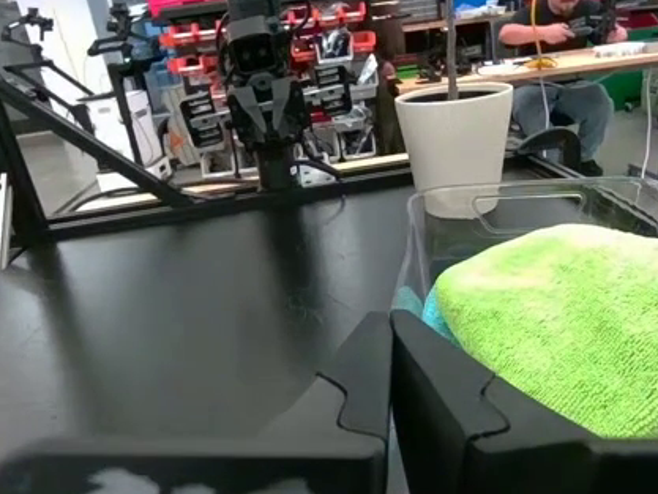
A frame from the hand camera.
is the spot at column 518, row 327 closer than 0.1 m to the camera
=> No
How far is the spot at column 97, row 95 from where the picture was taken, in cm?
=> 346 cm
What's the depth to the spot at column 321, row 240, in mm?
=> 591 mm
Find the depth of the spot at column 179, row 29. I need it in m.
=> 2.17 m
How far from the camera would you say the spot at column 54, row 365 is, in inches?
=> 17 in
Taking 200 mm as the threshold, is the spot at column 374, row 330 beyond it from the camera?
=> No
